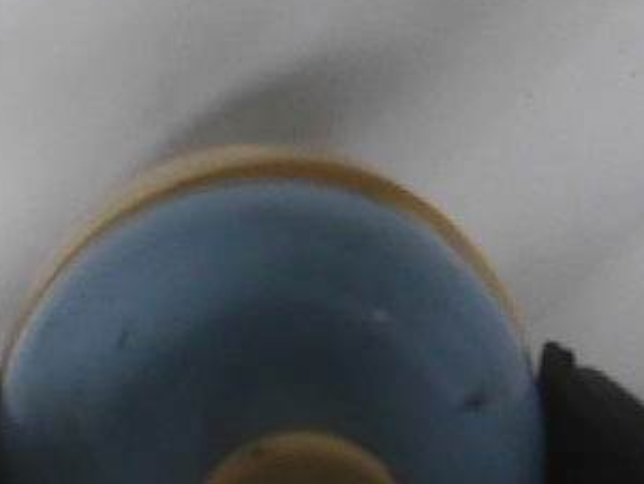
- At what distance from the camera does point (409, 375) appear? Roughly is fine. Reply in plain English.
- Around 95 millimeters.
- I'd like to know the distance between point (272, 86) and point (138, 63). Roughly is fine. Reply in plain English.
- Just about 23 millimeters.
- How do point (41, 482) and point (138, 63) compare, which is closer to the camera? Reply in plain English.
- Point (41, 482), by the look of it.
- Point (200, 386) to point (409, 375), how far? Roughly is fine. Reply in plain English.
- Best guess: 19 millimeters.
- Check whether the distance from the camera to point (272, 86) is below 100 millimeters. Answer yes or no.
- No.
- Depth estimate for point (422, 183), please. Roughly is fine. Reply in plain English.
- Roughly 176 millimeters from the viewpoint.
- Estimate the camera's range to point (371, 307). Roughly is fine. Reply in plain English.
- About 95 millimeters from the camera.
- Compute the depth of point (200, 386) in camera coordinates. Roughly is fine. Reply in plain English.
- 92 millimeters from the camera.
